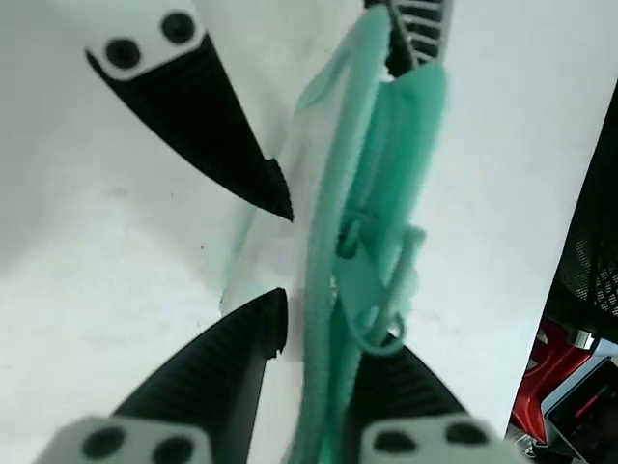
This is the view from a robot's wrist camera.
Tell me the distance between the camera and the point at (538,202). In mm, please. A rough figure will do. 415
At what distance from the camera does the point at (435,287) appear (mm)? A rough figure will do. 390
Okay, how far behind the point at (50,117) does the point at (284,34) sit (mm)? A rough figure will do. 43
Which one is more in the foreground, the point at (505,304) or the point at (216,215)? point at (216,215)
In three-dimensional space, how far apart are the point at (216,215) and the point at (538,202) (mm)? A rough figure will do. 308
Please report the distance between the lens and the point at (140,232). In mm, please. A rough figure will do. 257
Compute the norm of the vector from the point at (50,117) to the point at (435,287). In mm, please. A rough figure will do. 312
